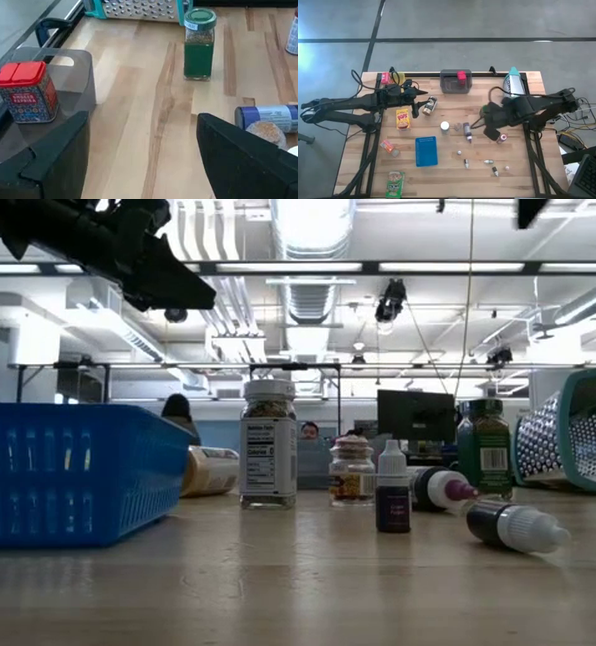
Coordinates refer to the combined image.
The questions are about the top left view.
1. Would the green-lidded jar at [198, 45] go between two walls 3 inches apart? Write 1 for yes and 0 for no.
1
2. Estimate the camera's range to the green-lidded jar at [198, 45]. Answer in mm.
Roughly 408 millimeters from the viewpoint.
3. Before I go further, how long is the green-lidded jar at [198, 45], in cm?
About 11.0 centimeters, I think.
